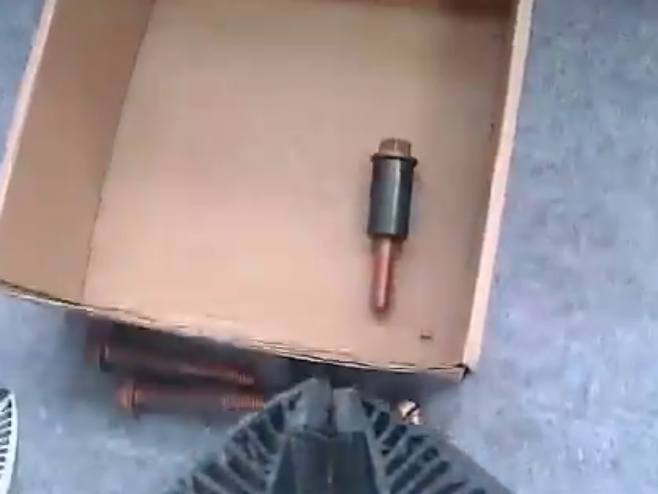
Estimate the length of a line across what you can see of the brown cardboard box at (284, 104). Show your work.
Real size: about 18.8 cm
Edge pixels: (29, 64), (512, 141)
Apparent size = sqrt((512 - 29)^2 + (141 - 64)^2) = 489 px
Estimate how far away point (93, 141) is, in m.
0.325
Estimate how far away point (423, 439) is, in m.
0.112
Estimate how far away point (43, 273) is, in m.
0.299
